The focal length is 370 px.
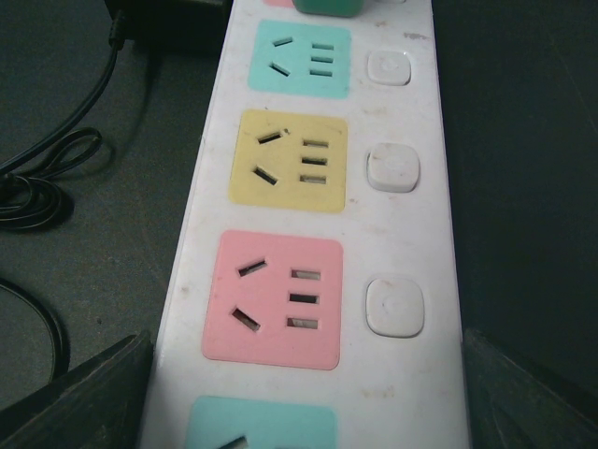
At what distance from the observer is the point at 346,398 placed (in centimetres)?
8.3

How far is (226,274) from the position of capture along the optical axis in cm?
9.3

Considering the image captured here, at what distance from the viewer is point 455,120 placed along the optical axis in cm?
15.8

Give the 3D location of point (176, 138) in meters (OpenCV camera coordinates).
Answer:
(-0.048, -0.035, 0.146)

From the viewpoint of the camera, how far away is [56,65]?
0.518 feet

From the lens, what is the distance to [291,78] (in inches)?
4.79

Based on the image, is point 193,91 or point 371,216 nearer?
point 371,216

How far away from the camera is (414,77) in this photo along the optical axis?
126mm

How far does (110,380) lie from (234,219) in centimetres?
4.8

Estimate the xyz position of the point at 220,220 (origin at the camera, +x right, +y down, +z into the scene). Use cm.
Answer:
(-2.0, -0.1, 10.0)

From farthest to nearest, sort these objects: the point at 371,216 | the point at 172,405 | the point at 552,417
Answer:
the point at 371,216 > the point at 172,405 > the point at 552,417

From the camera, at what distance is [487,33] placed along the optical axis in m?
0.180

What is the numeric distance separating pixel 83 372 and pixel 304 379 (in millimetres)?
45

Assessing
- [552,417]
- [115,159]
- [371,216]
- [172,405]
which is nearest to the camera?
[552,417]

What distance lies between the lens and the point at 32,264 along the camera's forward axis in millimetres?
124

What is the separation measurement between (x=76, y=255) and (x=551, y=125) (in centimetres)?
19.9

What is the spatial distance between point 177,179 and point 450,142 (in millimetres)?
112

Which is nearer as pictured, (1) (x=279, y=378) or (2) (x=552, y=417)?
(2) (x=552, y=417)

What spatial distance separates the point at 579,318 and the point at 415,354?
79 mm

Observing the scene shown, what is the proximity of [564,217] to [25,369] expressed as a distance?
0.196 m

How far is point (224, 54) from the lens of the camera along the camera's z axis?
4.91 inches

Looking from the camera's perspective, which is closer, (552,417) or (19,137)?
(552,417)

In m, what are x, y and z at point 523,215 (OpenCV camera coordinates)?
(0.089, -0.004, 0.141)
